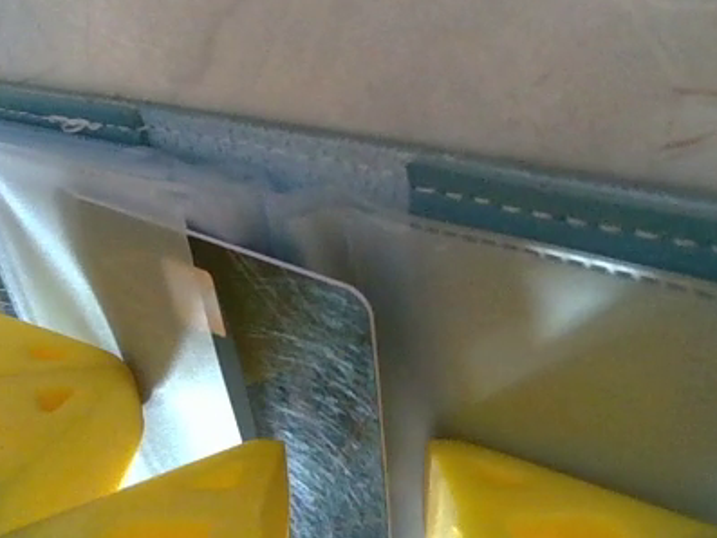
Give me the depth of pixel (698, 286). Give it in cm. No need to be exact.
6
How far is pixel (331, 80) from me, looking through this camera in cm? No need to be exact.
7
How far off is pixel (244, 91) from whoever took this picture in cm? No need to be exact.
8
Does pixel (398, 280) lie beyond 20 cm of the camera? Yes or no?
No
Camera-to-pixel (535, 235) range in cm? No need to be exact.
7
